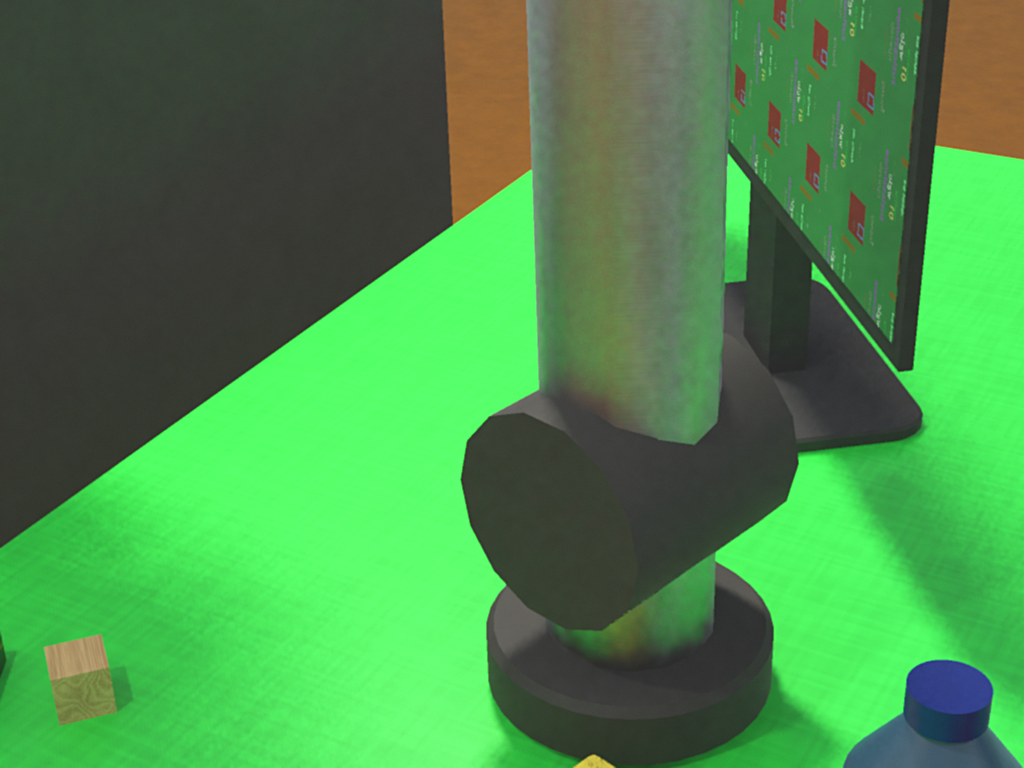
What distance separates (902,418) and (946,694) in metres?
0.46

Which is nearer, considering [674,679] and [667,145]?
[667,145]

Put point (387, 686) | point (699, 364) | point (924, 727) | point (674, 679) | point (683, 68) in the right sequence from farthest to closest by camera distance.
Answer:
point (387, 686)
point (674, 679)
point (699, 364)
point (683, 68)
point (924, 727)

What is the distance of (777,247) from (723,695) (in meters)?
0.36

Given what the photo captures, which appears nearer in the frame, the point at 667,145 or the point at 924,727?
the point at 924,727

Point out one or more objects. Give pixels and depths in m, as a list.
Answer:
- monitor (841,198): 0.886 m

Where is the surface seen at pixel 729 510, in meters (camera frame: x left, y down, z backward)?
(-0.097, 0.056, -0.756)

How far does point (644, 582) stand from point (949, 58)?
12.317 ft

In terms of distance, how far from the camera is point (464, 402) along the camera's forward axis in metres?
1.09

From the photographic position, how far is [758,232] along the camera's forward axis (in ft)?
3.53

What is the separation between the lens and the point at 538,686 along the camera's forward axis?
2.574ft

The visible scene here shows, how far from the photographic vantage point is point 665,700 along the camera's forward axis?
0.77 metres

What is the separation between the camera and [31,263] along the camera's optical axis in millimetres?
1227

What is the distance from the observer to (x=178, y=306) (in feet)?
4.55

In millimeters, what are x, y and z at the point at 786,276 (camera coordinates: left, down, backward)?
(-170, -67, -1056)

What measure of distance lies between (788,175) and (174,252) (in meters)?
0.58

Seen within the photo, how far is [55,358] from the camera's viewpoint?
1271mm

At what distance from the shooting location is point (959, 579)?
2.972ft
